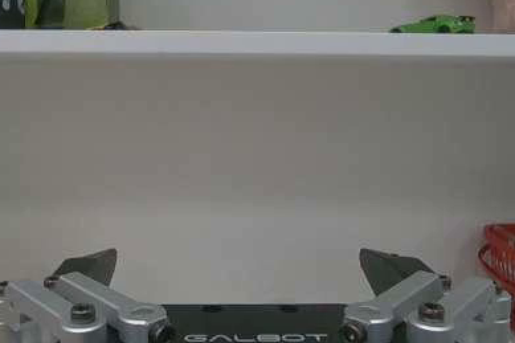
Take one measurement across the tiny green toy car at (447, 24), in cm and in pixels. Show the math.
True size ≈ 6.2 cm
Endpoints: (407, 24), (474, 24)
Size in pixels = 474 - 407 = 67 px
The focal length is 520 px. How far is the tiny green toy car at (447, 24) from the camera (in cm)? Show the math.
Distance from the camera = focal length * true size / size in pixels = 520 * 6.2 / 67 = 48.1 cm
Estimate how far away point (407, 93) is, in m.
0.68
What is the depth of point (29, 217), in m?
0.69
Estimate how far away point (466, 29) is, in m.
0.50
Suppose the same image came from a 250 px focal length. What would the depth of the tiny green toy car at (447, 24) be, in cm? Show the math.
Distance from the camera = focal length * true size / size in pixels = 250 * 6.2 / 67 = 23.1 cm
